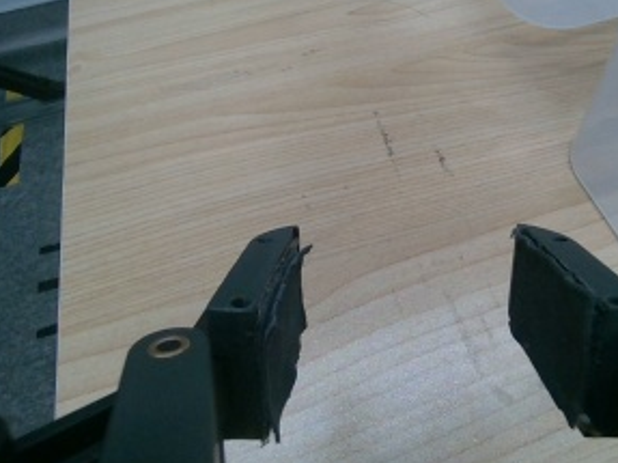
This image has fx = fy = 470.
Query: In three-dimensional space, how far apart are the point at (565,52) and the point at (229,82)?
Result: about 17.7 centimetres
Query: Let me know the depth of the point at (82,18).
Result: about 29.8 centimetres
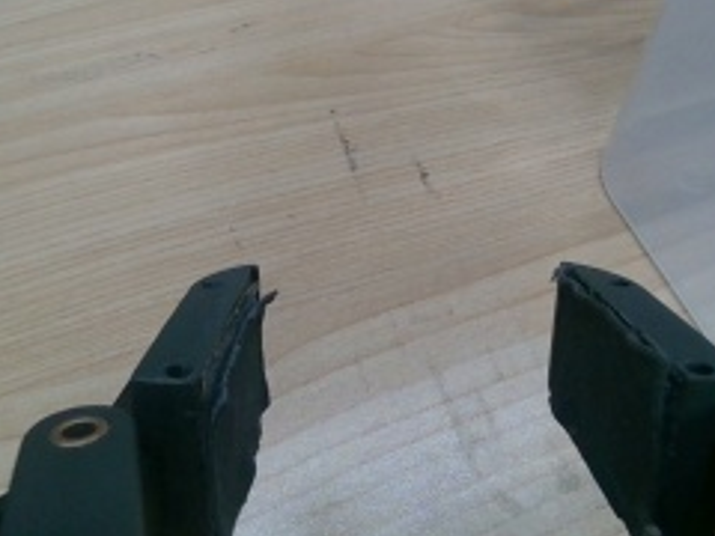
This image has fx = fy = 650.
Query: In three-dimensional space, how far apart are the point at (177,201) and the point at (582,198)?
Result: about 13.0 centimetres
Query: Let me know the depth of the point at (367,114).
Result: about 22.7 centimetres
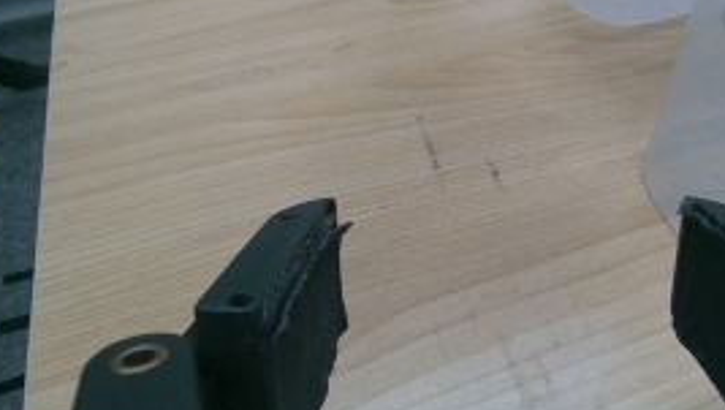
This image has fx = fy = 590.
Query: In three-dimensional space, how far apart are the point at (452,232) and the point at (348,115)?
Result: about 7.3 centimetres
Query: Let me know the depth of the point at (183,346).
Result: about 7.2 centimetres
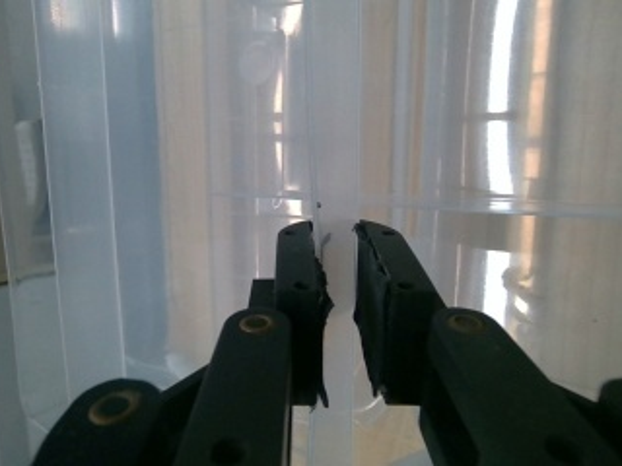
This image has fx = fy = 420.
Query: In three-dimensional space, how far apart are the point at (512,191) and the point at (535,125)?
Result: about 3.8 centimetres
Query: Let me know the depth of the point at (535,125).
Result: about 23.6 centimetres
